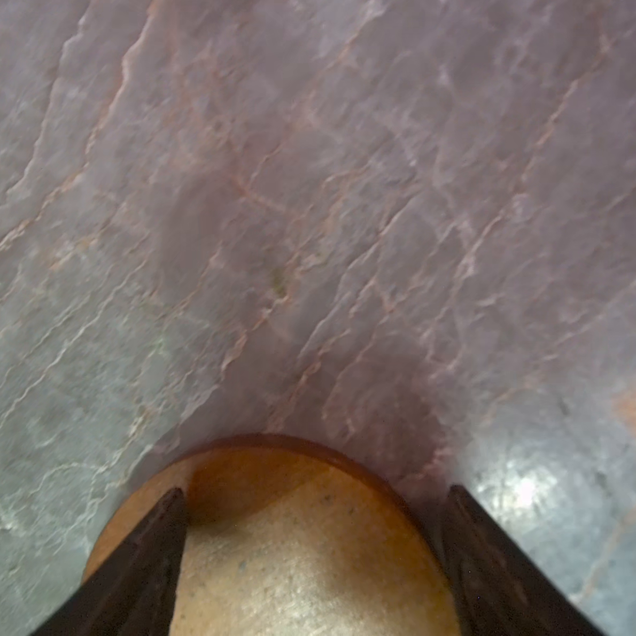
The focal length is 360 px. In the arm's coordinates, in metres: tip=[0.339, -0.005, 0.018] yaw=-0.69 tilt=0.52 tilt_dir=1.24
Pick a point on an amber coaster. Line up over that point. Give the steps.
Amber coaster: pixel (304, 549)
Spot straight below the gripper: (307, 507)
Gap right in the picture ≈ 0.000 m
Gap up in the picture ≈ -0.011 m
Picture right, in the arm's axes = (cos(yaw), sin(yaw)) = (cos(-0.69), sin(-0.69)) = (0.771, -0.637)
Picture up, in the arm's axes = (-sin(yaw), cos(yaw)) = (0.637, 0.771)
Move = gap right × picture right + gap up × picture up = 0.000 × (0.771, -0.637) + (-0.011) × (0.637, 0.771) = (-0.007, -0.008) m
Goal = tip + move = (0.339, -0.005) + (-0.007, -0.008) = (0.332, -0.013) m
Length of the move = √((-0.007)² + (-0.008)²) = 0.011 m
Lined up before moving (within 0.02 m)? 0.011 < 0.02, so yes
